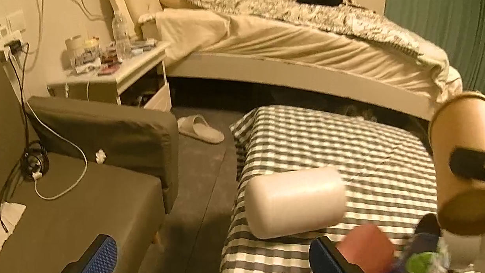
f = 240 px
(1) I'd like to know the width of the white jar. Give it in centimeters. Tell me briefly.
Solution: In reality, the white jar is 6.6 cm wide.
